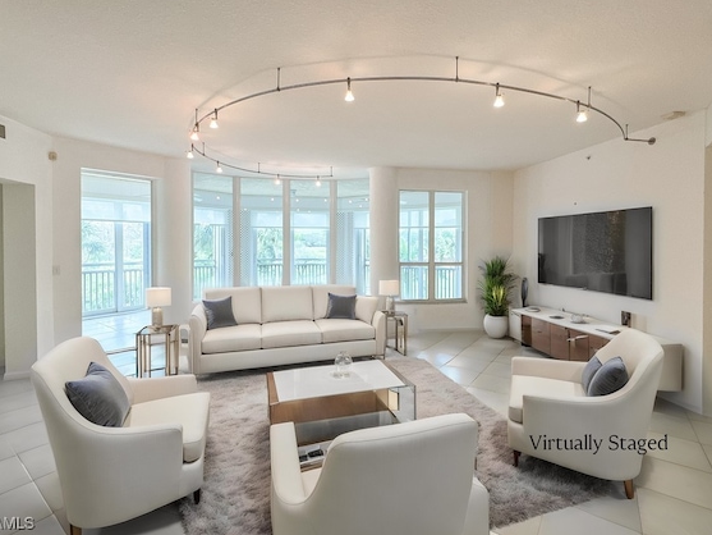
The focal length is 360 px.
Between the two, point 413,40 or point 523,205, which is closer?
point 413,40

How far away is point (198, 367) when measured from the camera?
391 centimetres

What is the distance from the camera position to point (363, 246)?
6581mm

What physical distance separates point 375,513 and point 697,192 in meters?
3.91

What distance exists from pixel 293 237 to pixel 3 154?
12.4ft

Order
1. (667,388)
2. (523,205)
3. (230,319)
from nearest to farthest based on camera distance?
(667,388) < (230,319) < (523,205)

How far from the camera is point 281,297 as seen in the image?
4.87 metres

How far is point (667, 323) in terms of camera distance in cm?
350

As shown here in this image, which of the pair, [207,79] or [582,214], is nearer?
[207,79]

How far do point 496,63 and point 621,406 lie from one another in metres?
2.27

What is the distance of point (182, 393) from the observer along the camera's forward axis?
2637mm

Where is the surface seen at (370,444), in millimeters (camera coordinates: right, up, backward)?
(42, -541, -1093)

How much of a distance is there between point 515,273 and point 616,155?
2.35m

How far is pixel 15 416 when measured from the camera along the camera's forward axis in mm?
3100

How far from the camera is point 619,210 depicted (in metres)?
4.00

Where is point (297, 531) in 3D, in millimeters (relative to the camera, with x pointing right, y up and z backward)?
(-212, -950, -1289)

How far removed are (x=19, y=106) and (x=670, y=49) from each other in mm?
5131

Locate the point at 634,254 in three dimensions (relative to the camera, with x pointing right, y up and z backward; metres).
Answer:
(2.97, 0.14, -3.82)

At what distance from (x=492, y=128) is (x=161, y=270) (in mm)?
4771

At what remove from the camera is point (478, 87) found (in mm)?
2770

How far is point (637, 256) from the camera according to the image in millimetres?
3784

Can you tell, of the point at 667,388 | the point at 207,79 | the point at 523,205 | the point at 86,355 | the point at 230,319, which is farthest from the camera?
the point at 523,205
